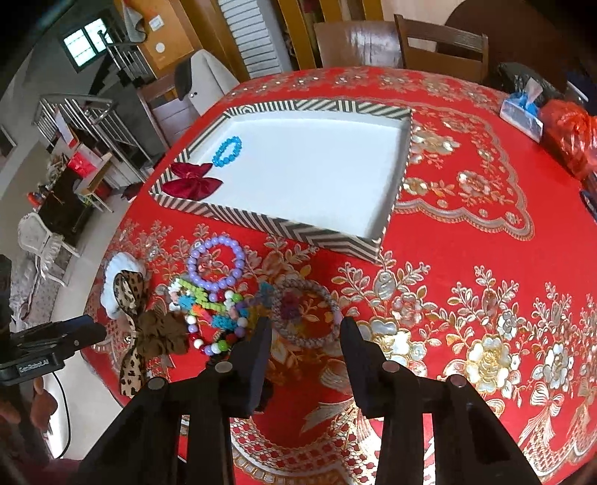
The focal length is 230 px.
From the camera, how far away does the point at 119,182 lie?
2.017 metres

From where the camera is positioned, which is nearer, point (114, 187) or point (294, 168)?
point (294, 168)

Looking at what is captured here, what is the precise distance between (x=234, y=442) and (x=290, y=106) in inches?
17.40

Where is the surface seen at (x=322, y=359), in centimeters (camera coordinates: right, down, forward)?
(1.7, 7.4, 16.9)

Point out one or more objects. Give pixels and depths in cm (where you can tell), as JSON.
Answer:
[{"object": "purple bead bracelet", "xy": [216, 267]}, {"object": "blue bead bracelet", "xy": [227, 150]}, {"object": "tissue pack", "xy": [521, 112]}, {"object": "dark red bow", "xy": [192, 183], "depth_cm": 26.5}, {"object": "red patterned tablecloth", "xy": [466, 280], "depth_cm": 16.6}, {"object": "braided bracelet", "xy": [304, 313]}]

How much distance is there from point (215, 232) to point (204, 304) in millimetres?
93

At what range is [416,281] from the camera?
7.02 inches

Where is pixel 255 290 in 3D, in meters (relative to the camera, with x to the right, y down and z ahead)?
(-0.042, 0.024, 0.209)

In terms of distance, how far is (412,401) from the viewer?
5.8cm

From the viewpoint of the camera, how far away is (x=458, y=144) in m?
0.238

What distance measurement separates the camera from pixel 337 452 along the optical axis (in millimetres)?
131

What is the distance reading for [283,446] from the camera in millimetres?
141

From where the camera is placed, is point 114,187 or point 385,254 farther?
point 114,187

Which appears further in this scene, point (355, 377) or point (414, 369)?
point (414, 369)

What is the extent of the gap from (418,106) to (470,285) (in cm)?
33.1

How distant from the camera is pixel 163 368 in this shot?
192 millimetres

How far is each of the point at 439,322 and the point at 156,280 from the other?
1.004 feet

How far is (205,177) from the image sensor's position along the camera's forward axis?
0.287m
